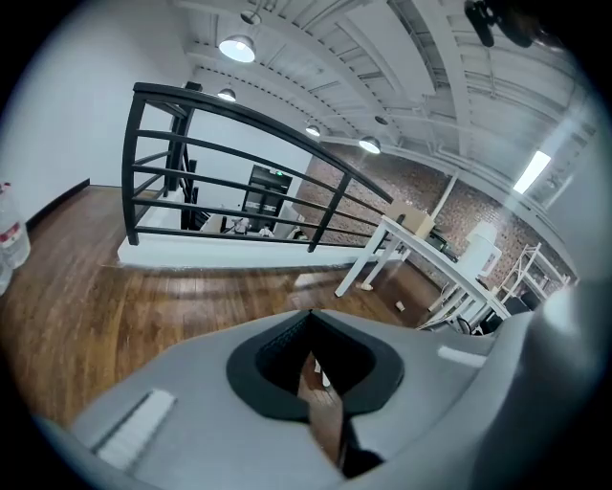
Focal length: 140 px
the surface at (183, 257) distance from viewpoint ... 772 millimeters
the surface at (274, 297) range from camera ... 941 millimeters
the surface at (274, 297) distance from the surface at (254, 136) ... 5453 millimeters
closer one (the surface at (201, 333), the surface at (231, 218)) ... the surface at (201, 333)
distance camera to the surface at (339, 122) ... 4095 millimeters
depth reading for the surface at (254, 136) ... 4236 millimeters
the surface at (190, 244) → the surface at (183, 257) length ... 113 millimeters
